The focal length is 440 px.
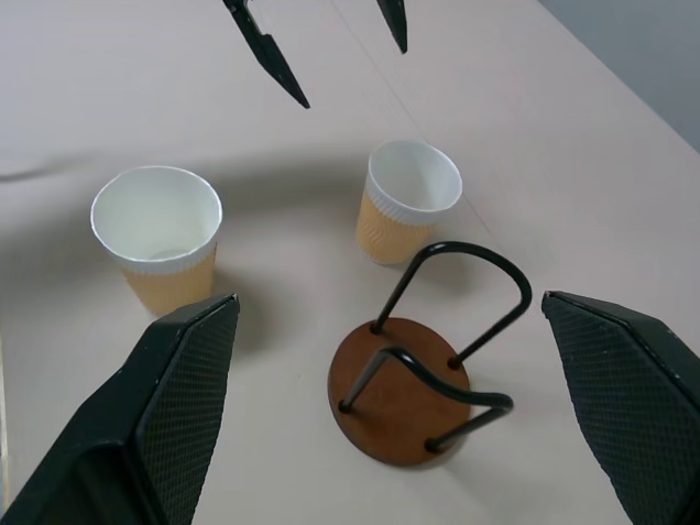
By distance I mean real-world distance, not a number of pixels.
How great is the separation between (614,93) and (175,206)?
0.654 meters

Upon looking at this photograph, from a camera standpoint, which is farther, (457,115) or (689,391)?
(457,115)

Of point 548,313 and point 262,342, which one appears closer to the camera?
point 548,313

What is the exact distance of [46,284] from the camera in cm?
30.3

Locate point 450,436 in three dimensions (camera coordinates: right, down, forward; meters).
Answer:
(0.061, 0.106, 0.267)

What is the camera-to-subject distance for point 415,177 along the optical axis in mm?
358

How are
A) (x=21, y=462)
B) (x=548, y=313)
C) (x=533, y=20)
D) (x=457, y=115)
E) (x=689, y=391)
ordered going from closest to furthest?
(x=689, y=391) → (x=548, y=313) → (x=21, y=462) → (x=457, y=115) → (x=533, y=20)

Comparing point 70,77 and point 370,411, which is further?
point 70,77

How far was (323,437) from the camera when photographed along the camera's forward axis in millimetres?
293

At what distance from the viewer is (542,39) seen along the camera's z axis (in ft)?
2.234

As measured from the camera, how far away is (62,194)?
1.127 ft

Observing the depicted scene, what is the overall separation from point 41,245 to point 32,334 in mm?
71

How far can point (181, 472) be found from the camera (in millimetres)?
69

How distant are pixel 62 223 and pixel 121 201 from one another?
102 mm

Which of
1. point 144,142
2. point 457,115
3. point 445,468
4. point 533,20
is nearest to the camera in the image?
point 445,468

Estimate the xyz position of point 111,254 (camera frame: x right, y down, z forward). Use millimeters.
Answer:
(-134, -4, 242)

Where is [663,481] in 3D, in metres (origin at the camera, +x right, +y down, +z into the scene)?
(0.047, 0.033, 0.066)

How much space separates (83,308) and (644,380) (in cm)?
32.9

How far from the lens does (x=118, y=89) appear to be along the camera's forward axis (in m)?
0.413

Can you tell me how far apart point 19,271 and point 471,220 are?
380mm

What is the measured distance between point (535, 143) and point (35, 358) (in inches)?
21.00

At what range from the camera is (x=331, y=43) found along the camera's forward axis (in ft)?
1.757

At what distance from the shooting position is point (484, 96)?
552 mm
